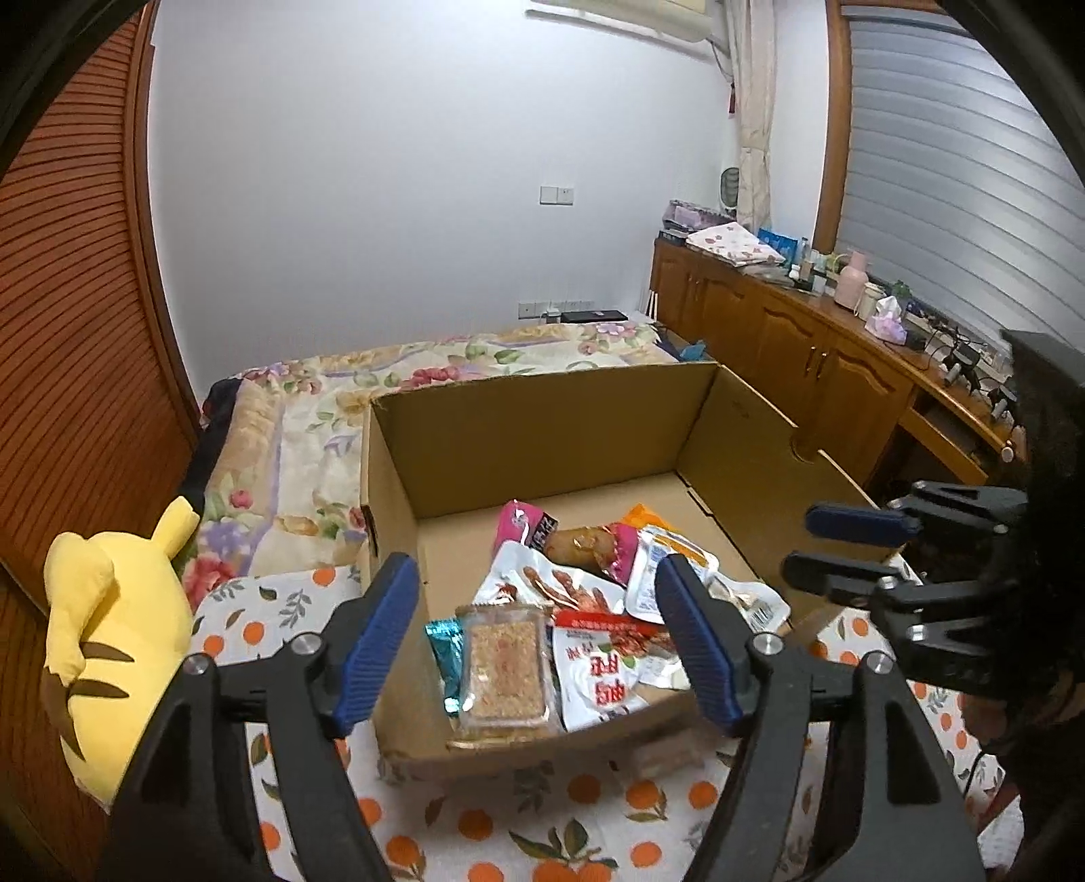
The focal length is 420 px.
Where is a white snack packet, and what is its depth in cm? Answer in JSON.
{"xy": [521, 574], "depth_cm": 28.4}
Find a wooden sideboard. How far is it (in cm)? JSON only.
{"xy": [860, 399], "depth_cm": 107.9}
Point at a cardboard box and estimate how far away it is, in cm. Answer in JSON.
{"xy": [687, 442], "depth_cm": 39.6}
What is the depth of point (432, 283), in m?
1.800
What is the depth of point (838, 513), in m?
0.157
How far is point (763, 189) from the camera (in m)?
1.505
